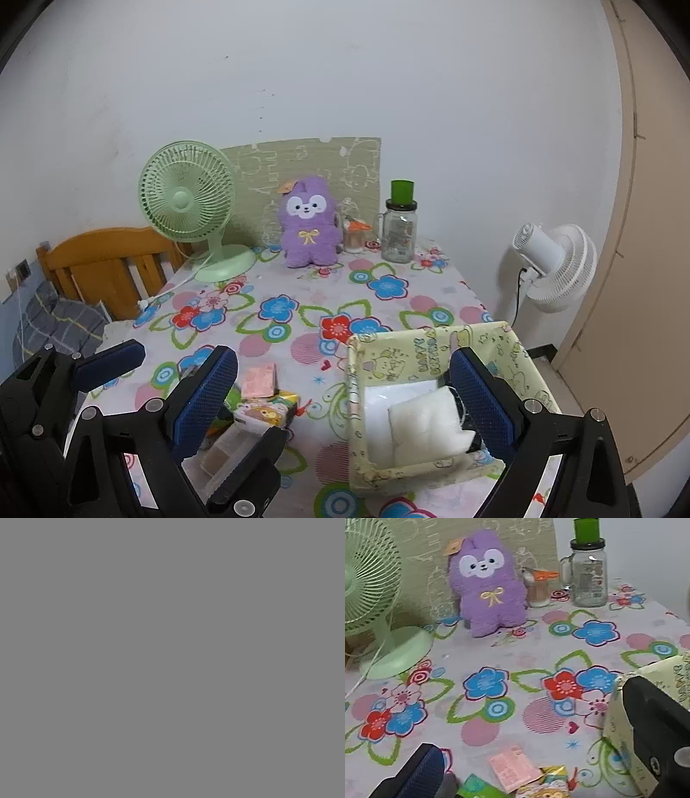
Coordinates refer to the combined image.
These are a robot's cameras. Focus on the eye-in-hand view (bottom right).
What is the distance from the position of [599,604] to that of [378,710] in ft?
1.593

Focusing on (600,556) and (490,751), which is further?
(600,556)

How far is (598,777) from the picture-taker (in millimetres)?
296

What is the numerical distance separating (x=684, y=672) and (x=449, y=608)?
0.561 metres

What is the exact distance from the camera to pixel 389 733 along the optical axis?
16.33 inches

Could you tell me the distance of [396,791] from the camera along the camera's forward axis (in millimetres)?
86

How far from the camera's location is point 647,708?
0.271 feet

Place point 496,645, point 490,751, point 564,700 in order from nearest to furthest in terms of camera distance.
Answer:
1. point 490,751
2. point 564,700
3. point 496,645

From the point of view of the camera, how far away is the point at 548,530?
25.96 inches

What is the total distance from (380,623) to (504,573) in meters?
0.268

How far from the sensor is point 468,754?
0.357m

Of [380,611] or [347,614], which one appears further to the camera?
[380,611]

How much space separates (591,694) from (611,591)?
36.6cm

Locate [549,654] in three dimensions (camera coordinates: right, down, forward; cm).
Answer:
(5.4, -0.6, 50.4)

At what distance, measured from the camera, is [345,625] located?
0.442 meters

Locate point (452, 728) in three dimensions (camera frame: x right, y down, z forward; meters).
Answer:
(-0.092, 0.096, 0.401)

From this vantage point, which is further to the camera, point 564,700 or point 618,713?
point 564,700

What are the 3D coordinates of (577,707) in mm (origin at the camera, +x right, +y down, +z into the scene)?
(80, 67, 390)

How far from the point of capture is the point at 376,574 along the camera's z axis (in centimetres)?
42.1

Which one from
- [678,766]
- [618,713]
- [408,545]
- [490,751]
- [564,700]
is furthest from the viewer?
[408,545]

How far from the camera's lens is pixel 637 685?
0.091m

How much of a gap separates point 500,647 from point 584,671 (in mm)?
172

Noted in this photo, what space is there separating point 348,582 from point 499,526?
1.211 ft
